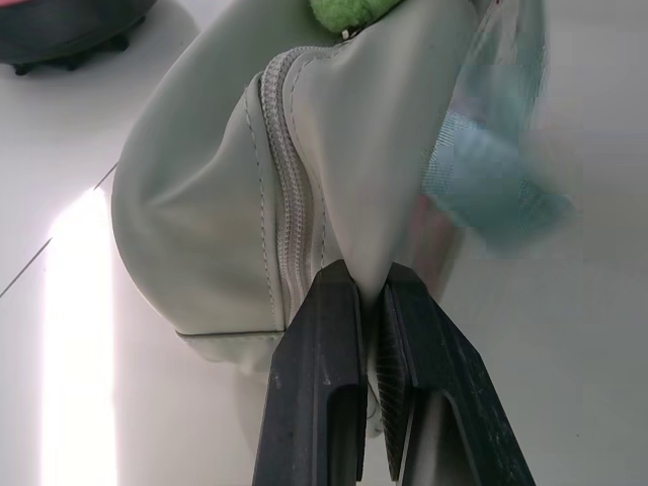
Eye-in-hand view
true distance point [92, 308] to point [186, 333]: 13.4cm
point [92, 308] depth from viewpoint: 22.9cm
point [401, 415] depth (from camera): 6.4cm
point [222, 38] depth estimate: 13.2cm
